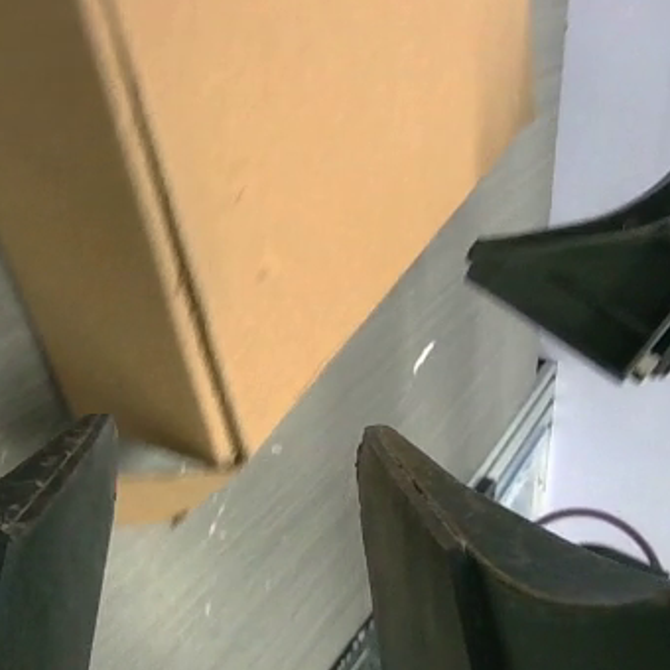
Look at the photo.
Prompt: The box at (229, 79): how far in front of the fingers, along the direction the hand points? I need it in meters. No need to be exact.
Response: 0.08

